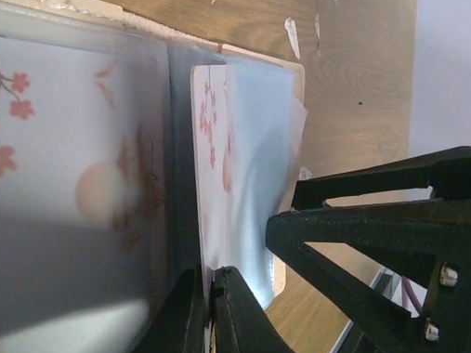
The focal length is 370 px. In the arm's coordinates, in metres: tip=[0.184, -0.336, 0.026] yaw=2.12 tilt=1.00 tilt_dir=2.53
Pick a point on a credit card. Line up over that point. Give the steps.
Credit card: at (218, 150)
Going straight down, the gripper lands at: (163, 278)
Offset right in the image ≈ 0.016 m
Offset up in the image ≈ 0.036 m
Image right, in the arm's axes = (cos(yaw), sin(yaw)) = (cos(2.12), sin(2.12)) = (-0.522, 0.853)
Image up, in the arm's axes = (-sin(yaw), cos(yaw)) = (-0.853, -0.522)
Move = offset right * image right + offset up * image up = 0.016 * (-0.522, 0.853) + 0.036 * (-0.853, -0.522) = (-0.039, -0.005) m
Target = tip + move = (0.184, -0.336) + (-0.039, -0.005) = (0.145, -0.341) m
Distance to move = sqrt((-0.039)^2 + (-0.005)^2) = 0.039 m
Lined up already (within 0.02 m)? 0.039 >= 0.02, so no
